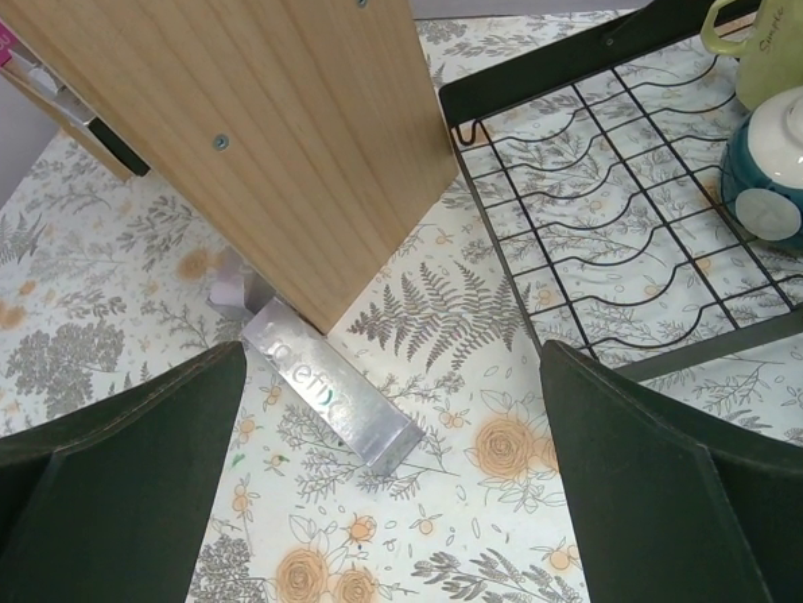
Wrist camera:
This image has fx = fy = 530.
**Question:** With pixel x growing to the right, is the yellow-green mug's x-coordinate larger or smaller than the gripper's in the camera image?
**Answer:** larger

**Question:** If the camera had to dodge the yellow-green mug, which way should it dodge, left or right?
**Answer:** left

